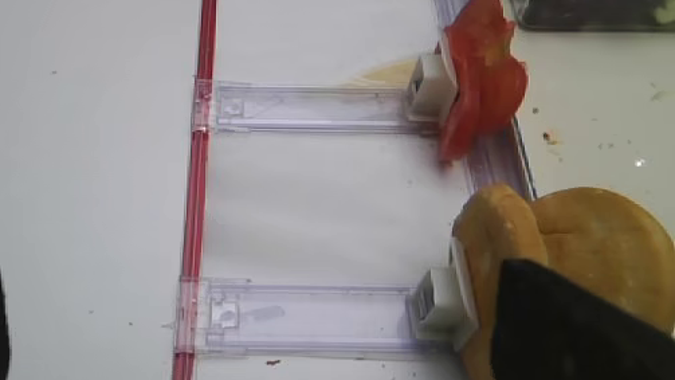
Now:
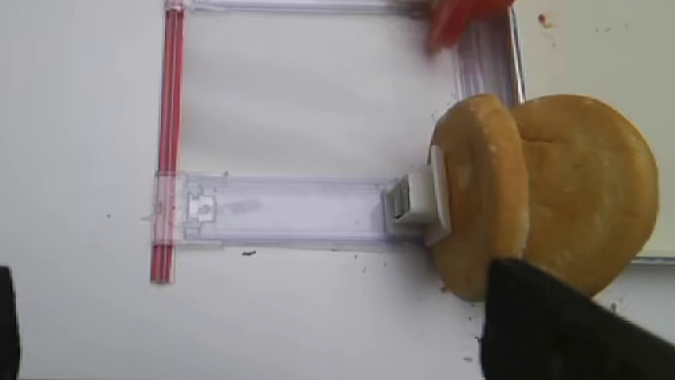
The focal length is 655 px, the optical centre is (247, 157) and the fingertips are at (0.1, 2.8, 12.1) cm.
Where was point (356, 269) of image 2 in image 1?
[384, 379]
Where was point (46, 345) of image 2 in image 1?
out of view
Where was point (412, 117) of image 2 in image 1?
[429, 226]
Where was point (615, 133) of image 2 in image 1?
[628, 216]
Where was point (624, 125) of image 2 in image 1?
[636, 209]
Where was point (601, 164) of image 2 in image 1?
[619, 247]
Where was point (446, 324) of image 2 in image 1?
out of view
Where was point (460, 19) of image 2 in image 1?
[467, 130]
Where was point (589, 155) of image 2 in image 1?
[606, 239]
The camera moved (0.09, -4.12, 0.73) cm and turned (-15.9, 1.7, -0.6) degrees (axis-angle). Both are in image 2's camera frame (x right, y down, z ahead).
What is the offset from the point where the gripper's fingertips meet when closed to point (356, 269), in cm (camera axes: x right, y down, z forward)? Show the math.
Match in image 1: (384, 379)
Lens distortion: small
Corrected for the turn = (384, 379) rotated by (15.9, -1.7, 0.6) degrees = (356, 190)
Parallax in y = 190 - 269 = -79 px
Pixels from centre = 190 - 157 = 33 px
Depth = (focal length * move down - pixels from centre * move ahead) / parallax = (655 * (-4.12) - 33 * 0.73) / (-79) = (-2698.6 - 24.09) / (-79) = -2722.69 / (-79) = 34.5 cm
Right of the camera = (x - centre x) * depth / focal length = (356 - 247) * 34.5 / 655 = 5.7 cm
Down from the camera = (y - centre y) * depth / focal length = (269 - 157) * 34.5 / 655 = 5.9 cm
From the fingertips = (right, down, depth) - fingertips = (5.7, 5.9, 34.5) - (0.1, 2.8, 12.1) = (5.6, 3.1, 22.4) cm
Between the fingers? no
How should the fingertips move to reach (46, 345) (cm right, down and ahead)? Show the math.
Match in image 1: out of view, so can't triangulate
Depth ≈ 32.0 cm
Right of the camera = (x - centre x) * depth / focal length = (46 - 247) * 32.0 / 655 = -9.8 cm
Down from the camera = (y - centre y) * depth / focal length = (345 - 157) * 32.0 / 655 = 9.2 cm
From the fingertips = (right, down, depth) - fingertips = (-9.8, 9.2, 32.0) - (0.1, 2.8, 12.1) = (-9.9, 6.4, 19.9) cm
Between the fingers? no
